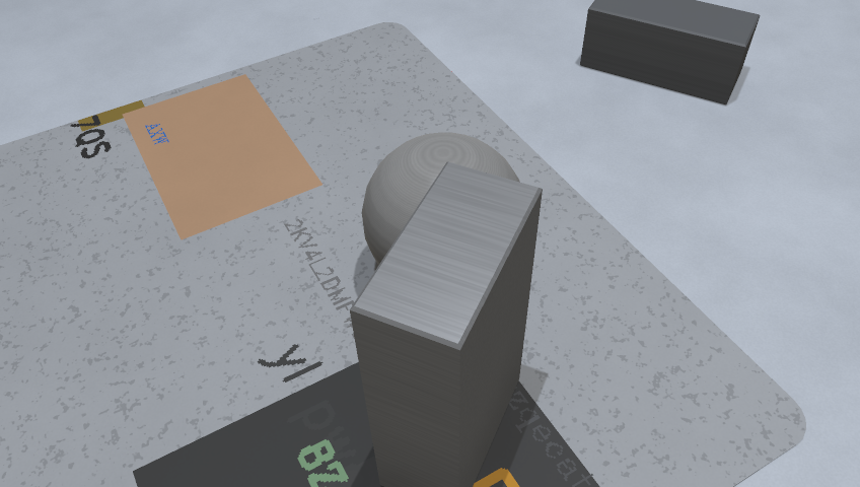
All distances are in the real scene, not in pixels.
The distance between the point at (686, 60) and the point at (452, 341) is 0.239 metres.
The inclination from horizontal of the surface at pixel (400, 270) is 0 deg.
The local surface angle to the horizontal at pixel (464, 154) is 12 deg.
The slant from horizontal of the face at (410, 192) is 37 deg.
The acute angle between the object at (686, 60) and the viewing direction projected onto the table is 60 deg.
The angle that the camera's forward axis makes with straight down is 42 deg.
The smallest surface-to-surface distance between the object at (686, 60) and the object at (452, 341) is 0.178 metres.
